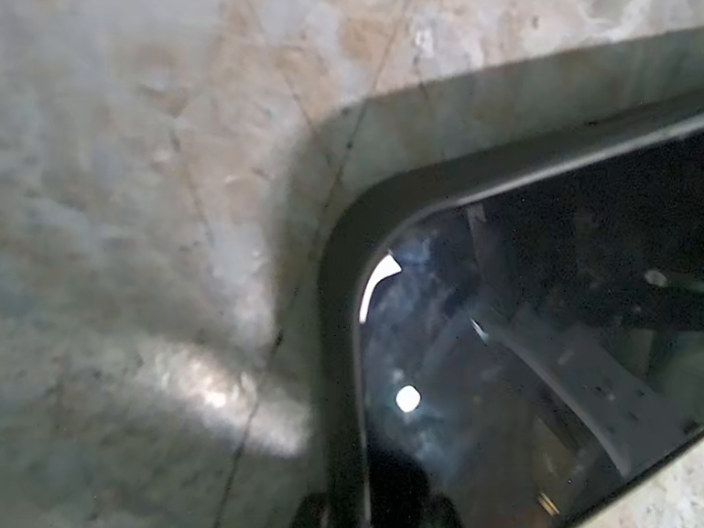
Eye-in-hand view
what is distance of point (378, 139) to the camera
Its depth is about 9 centimetres.
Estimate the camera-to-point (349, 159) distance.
Roughly 8 centimetres from the viewpoint.
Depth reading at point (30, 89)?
Somewhere near 6 centimetres.
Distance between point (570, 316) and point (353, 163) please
Estimated: 4 centimetres.
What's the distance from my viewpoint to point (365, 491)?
Approximately 9 centimetres.
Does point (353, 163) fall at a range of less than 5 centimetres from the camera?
no
